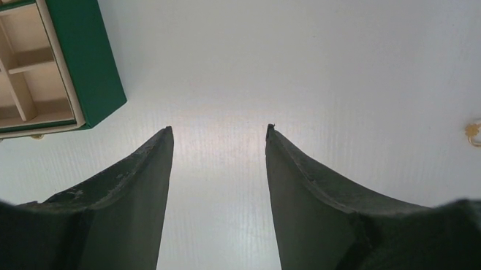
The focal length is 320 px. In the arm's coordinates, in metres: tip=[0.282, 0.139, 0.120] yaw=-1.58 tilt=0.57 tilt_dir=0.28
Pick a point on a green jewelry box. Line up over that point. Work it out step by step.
Green jewelry box: at (13, 72)
Going straight down, the gripper lands at: (243, 71)
Offset right in the image: about -0.163 m
Offset up in the image: about 0.004 m
Image right, in the arm's axes = (cos(yaw), sin(yaw)) = (cos(-1.58), sin(-1.58)) = (-0.009, -1.000)
Image up, in the arm's axes = (-sin(yaw), cos(yaw)) = (1.000, -0.009)
Move = offset right * image right + offset up * image up = -0.163 * (-0.009, -1.000) + 0.004 * (1.000, -0.009) = (0.005, 0.163) m
Target = tip + move = (0.282, 0.139) + (0.005, 0.163) = (0.287, 0.302) m
Length of the move = sqrt(0.005^2 + 0.163^2) = 0.163 m
Already lined up (within 0.02 m)? 0.163 >= 0.02, so no
